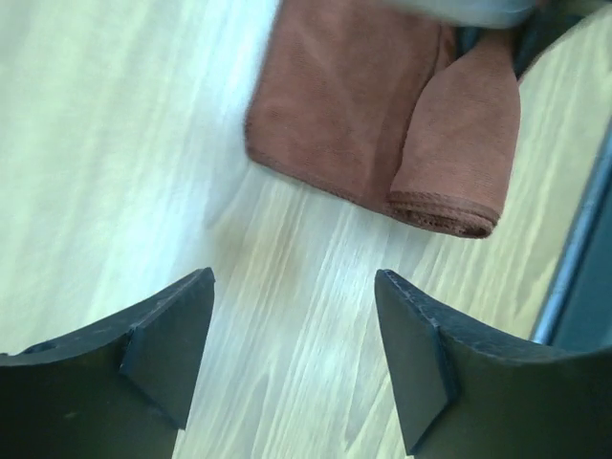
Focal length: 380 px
| TCP lateral offset to the brown towel located at 366,112 (m) | 0.05 to the right |
| the brown towel located at 366,112 forward distance from tips along the approach axis (m) | 0.14 |
